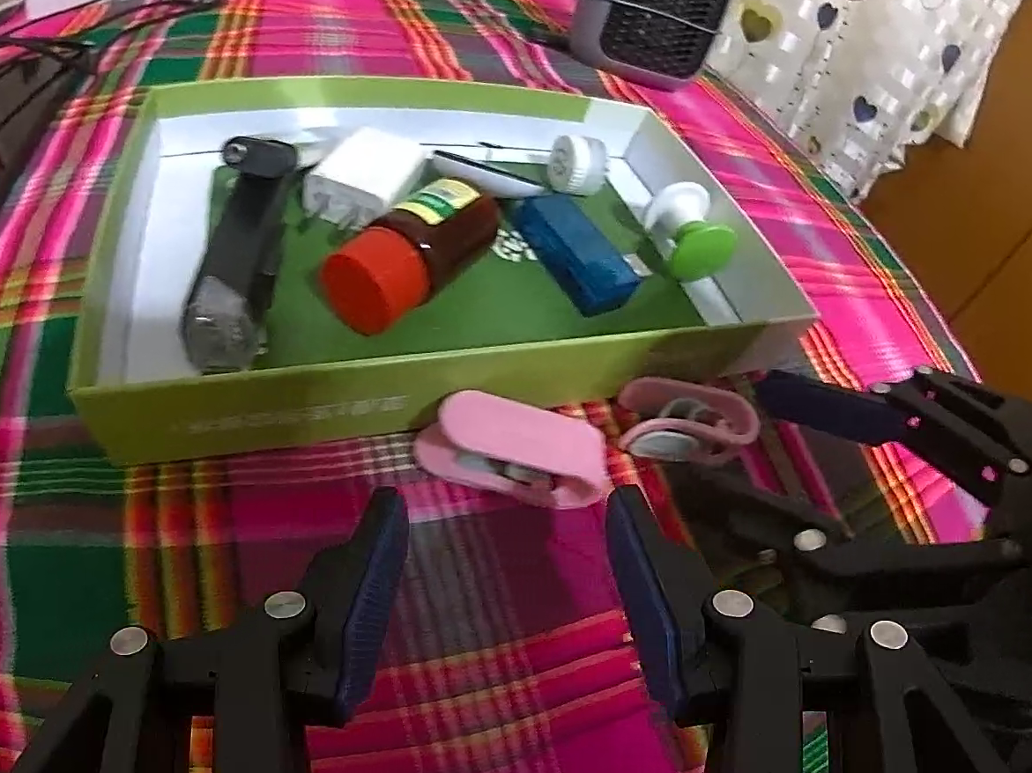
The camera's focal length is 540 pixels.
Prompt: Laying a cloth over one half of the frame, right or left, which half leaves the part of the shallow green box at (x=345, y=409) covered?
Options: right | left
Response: left

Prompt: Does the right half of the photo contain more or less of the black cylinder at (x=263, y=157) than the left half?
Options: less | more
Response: less

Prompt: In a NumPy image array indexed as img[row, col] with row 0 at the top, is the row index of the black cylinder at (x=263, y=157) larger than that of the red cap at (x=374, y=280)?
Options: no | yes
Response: no

